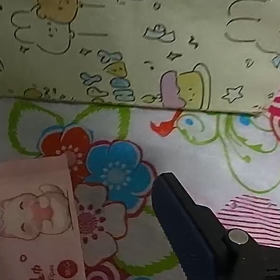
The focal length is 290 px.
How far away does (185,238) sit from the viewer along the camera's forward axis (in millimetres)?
95

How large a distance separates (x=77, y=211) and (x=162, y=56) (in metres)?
0.088

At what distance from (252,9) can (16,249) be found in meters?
0.152

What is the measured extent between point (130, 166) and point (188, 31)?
76mm

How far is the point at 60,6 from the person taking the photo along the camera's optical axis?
11.2cm

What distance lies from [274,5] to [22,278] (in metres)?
0.166

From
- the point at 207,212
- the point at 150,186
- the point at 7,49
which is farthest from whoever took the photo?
the point at 150,186

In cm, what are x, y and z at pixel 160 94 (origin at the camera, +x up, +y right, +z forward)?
(2.5, 1.2, 16.7)

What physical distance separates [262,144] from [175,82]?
2.95 inches

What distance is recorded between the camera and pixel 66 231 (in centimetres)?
12.5

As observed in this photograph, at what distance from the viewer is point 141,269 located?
5.12 inches

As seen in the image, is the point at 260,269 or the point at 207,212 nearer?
the point at 260,269

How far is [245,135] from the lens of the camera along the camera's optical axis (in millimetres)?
182

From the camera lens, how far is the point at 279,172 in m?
0.170

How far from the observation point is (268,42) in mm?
136

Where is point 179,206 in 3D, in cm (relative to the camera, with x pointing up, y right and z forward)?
(-2.4, 1.5, 10.2)

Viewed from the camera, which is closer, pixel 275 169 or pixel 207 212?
pixel 207 212

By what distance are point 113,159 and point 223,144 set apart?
69mm

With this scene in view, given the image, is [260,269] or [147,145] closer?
[260,269]

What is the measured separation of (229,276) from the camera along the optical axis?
0.233 ft

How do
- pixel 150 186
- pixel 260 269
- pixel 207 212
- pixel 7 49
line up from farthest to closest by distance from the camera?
pixel 150 186, pixel 7 49, pixel 207 212, pixel 260 269

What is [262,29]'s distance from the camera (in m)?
0.129

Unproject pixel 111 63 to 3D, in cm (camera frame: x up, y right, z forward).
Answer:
(3.8, -1.4, 14.4)
